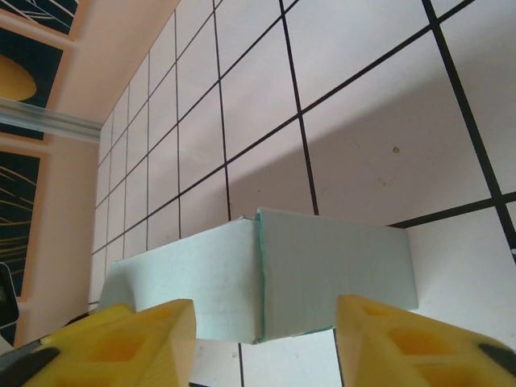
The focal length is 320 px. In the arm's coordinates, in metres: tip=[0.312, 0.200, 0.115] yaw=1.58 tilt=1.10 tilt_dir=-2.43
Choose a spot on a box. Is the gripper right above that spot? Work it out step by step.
Box: at (266, 274)
Going straight down, the gripper lands at: (295, 312)
Error right in the image ≈ -0.005 m
Error up in the image ≈ 0.012 m
Image right, in the arm's axes = (cos(yaw), sin(yaw)) = (cos(1.58), sin(1.58)) = (-0.009, 1.000)
Image up, in the arm's axes = (-sin(yaw), cos(yaw)) = (-1.000, -0.009)
Move = error right × image right + error up × image up = -0.005 × (-0.009, 1.000) + 0.012 × (-1.000, -0.009) = (-0.012, -0.005) m
New position = tip + move = (0.312, 0.200) + (-0.012, -0.005) = (0.300, 0.195) m
Distance to move = √((-0.012)² + (-0.005)²) = 0.013 m
Lined up (within 0.02 m)? 0.013 < 0.02, so yes
